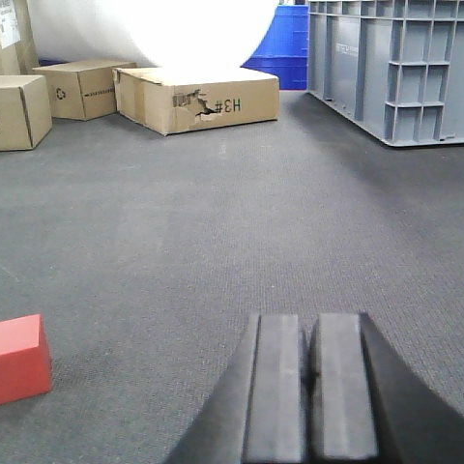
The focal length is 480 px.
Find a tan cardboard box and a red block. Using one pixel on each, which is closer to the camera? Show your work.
Tan cardboard box: pixel (169, 101), depth ≈ 81.6 cm
Red block: pixel (23, 371), depth ≈ 27.8 cm
Depths: 27.8 < 81.6
Closer to the camera: red block
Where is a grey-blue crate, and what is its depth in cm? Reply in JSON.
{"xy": [442, 72], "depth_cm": 72.5}
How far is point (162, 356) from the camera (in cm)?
32.3
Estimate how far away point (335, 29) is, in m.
1.00
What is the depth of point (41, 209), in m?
0.54
